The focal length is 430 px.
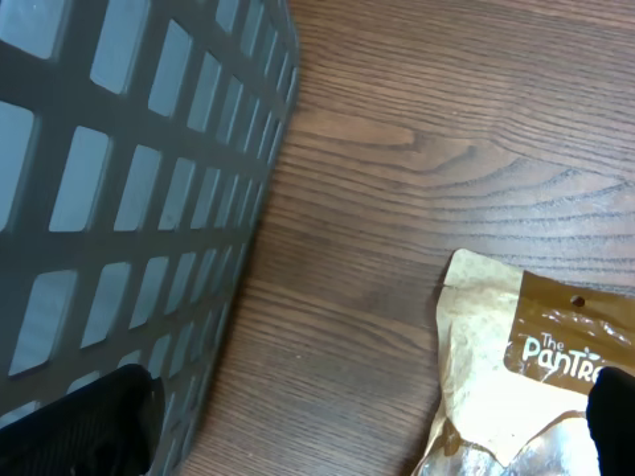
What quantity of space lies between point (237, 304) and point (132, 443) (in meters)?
0.214

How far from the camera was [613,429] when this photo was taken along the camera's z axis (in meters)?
0.079

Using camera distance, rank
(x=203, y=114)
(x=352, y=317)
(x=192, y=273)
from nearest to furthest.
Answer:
(x=203, y=114), (x=192, y=273), (x=352, y=317)

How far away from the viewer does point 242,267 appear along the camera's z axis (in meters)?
0.294

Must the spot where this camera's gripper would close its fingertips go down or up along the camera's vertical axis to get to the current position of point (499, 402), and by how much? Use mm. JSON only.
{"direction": "down", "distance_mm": 57}

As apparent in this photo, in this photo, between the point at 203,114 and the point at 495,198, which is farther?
the point at 495,198

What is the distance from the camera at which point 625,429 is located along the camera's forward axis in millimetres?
76

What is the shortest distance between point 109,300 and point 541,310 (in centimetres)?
21.6

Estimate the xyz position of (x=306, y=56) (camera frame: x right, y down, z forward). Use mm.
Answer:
(-7, -123, 292)

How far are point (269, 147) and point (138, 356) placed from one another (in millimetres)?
139

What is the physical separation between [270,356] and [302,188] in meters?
0.117

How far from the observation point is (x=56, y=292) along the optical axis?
0.121 m

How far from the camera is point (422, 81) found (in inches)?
10.68

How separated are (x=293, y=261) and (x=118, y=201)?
0.550 feet

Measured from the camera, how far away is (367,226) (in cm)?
28.1

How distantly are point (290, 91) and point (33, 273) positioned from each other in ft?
0.634

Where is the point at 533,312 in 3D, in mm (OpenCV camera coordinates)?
(124, 43, 235)

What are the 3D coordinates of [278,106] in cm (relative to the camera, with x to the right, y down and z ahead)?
(-2.2, -7.7, 25.6)

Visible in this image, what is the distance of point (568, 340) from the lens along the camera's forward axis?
22.5cm

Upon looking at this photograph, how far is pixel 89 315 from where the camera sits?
13.8cm

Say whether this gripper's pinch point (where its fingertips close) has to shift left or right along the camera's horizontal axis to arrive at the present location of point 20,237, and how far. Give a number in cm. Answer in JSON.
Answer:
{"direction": "left", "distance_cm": 7.5}

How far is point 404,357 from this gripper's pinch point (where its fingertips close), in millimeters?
192

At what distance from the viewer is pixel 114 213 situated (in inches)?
5.26

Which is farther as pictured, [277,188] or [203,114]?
[277,188]

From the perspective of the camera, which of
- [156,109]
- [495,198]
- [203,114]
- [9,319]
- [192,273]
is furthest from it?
[495,198]

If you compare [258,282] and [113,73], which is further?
[258,282]

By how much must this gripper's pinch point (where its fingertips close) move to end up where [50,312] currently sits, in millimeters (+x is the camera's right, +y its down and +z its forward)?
(-79, -14, 26)
